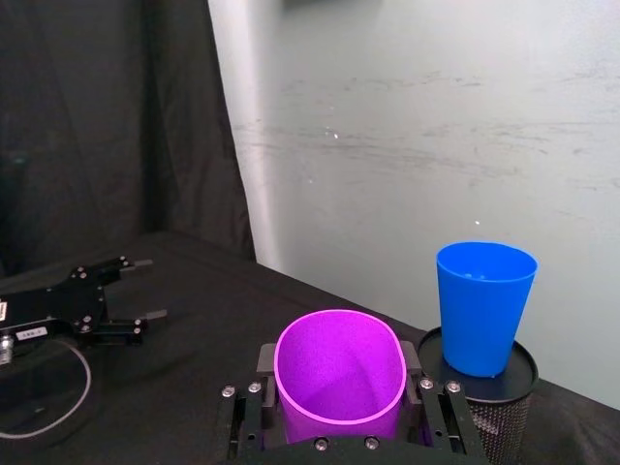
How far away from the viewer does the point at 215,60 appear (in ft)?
2.874

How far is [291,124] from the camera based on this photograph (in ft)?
3.052

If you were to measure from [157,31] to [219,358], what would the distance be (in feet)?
2.298

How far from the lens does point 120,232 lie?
0.829 meters

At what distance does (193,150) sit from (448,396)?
0.891 metres

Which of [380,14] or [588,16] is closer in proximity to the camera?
[588,16]

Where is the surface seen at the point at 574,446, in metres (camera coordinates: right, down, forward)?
(0.221, 0.178, 0.316)

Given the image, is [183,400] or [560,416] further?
[183,400]

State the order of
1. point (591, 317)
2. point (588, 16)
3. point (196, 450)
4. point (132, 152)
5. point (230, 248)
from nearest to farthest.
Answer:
point (196, 450), point (588, 16), point (591, 317), point (132, 152), point (230, 248)

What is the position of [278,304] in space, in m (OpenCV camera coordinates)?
(-0.044, 0.104, 0.554)

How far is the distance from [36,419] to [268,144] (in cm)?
77.4

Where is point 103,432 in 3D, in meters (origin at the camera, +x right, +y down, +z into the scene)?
(-0.195, 0.189, 0.358)

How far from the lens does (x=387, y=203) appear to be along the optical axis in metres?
0.813

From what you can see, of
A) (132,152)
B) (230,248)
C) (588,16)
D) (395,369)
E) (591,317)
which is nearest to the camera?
(395,369)

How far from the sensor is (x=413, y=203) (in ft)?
2.529

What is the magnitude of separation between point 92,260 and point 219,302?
340mm

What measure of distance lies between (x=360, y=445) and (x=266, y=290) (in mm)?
502

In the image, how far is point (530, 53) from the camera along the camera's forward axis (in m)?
0.559

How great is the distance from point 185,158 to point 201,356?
59.0 centimetres

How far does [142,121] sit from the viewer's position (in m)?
0.809

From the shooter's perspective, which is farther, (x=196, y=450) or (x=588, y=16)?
(x=588, y=16)

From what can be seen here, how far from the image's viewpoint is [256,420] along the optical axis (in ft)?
0.410

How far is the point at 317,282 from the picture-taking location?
1063 mm
